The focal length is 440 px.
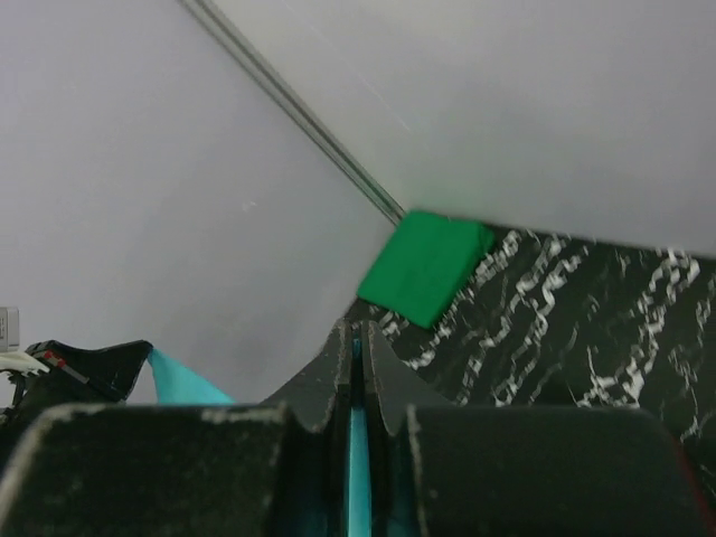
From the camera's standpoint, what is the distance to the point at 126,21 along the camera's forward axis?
0.629m

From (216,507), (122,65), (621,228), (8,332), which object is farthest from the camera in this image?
(122,65)

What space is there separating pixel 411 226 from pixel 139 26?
1.815ft

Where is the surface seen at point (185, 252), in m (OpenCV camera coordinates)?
(-0.302, -0.036, 0.744)

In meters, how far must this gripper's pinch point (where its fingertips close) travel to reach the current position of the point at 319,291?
0.764

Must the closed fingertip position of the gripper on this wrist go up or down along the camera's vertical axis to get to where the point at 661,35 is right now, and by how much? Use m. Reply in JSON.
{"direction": "up", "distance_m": 0.199}

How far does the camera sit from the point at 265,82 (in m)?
0.739

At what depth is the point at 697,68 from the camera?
1.098 ft

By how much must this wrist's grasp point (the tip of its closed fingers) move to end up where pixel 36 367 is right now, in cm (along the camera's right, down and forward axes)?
(-30.1, 6.8, 25.3)

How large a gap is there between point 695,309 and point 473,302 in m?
0.286

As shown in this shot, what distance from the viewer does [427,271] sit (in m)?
0.773

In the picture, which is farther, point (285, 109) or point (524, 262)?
point (285, 109)

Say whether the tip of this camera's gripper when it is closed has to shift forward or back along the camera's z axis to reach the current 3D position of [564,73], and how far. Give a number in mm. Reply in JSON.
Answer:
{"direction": "forward", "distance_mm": 257}

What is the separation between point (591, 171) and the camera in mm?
504

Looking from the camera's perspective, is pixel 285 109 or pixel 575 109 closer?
pixel 575 109

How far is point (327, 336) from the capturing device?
0.937m

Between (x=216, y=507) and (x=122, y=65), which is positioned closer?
(x=216, y=507)

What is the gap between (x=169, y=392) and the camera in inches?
19.40

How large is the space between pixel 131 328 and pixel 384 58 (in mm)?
574

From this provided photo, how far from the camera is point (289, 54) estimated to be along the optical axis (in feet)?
2.147

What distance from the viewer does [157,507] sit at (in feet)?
0.098

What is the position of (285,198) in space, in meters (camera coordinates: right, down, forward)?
(-0.144, -0.140, 0.823)

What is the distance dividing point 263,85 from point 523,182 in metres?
0.461

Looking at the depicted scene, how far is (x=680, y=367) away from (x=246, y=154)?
0.695 m

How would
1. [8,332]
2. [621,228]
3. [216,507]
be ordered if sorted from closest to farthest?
[216,507]
[8,332]
[621,228]

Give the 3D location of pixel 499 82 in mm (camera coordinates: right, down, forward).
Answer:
(145, -203, 462)

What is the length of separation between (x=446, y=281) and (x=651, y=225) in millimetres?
302
